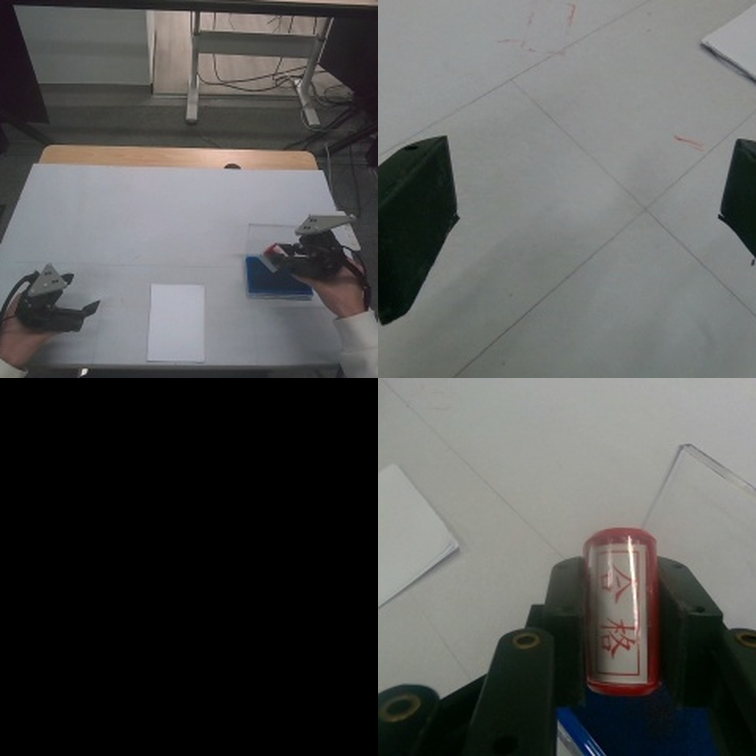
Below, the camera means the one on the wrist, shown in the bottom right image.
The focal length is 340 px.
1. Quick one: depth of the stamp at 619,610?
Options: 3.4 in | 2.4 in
3.4 in
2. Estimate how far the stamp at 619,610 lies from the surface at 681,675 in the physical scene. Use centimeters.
2.1 cm
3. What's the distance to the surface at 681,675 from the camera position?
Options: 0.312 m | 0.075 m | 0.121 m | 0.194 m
0.075 m
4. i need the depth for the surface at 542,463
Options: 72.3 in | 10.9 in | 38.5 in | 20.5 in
10.9 in
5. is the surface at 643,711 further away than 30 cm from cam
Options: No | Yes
No
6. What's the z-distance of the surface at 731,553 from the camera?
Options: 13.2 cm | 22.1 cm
22.1 cm
